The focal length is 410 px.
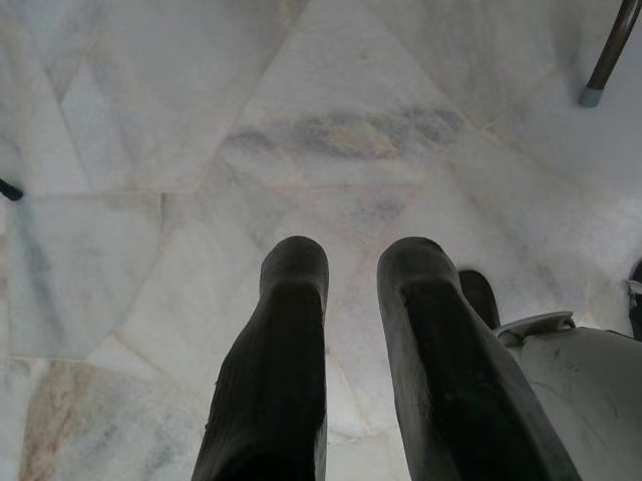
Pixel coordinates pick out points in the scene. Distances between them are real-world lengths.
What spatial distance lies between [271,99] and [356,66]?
135 mm

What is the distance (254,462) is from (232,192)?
59.4 cm

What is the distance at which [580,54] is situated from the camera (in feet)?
1.76

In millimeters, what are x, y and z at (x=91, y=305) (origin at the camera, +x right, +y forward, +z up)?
(-388, 680, -110)

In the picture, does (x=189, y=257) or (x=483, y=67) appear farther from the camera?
(x=189, y=257)

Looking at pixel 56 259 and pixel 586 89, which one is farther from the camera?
pixel 56 259

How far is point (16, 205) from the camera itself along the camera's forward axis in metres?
0.71

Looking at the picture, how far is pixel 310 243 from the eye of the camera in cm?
9.8

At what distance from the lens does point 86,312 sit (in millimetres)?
681

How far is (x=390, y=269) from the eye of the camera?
8.8 centimetres

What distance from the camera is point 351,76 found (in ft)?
1.95

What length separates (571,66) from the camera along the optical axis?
0.54 m

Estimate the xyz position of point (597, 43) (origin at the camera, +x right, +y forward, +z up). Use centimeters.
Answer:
(35.6, 53.2, 25.6)

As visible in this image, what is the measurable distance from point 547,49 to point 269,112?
1.288ft

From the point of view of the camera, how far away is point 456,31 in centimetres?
56.5

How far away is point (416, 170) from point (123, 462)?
0.66 metres
